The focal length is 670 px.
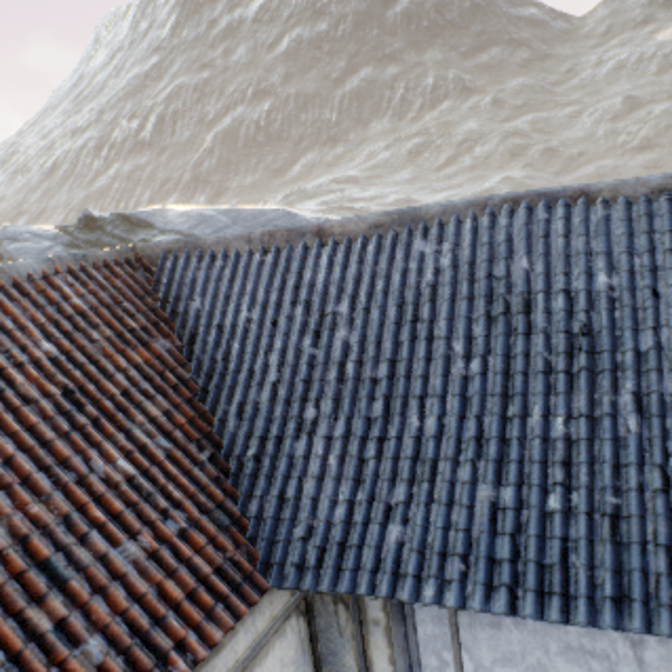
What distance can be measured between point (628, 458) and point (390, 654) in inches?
127

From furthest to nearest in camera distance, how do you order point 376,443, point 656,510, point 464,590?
point 376,443
point 464,590
point 656,510

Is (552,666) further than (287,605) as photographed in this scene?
No

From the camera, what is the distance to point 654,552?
4885 mm

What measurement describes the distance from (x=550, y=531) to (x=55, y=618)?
3671mm

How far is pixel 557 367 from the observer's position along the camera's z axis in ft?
19.2

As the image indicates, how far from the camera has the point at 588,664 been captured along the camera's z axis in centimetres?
591

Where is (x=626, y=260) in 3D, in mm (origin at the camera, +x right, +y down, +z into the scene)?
(2660, -695, 5979)

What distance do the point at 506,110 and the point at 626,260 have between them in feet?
257

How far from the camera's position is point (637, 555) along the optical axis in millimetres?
4886

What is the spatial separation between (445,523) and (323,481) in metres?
1.27

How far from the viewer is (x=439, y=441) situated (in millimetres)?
6040

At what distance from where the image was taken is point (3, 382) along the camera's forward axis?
20.5 ft

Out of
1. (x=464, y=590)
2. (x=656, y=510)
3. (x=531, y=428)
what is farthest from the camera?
(x=531, y=428)

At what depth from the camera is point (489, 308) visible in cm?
640

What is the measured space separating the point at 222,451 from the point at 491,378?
2.84 m

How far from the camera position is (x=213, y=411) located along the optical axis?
737 cm

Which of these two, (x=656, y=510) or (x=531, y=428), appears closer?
(x=656, y=510)

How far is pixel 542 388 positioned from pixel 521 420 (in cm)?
34

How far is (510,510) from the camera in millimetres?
5444

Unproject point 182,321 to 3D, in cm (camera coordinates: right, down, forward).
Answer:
(-181, -19, 815)

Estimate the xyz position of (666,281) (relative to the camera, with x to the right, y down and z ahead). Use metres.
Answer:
(2.92, -0.49, 5.76)
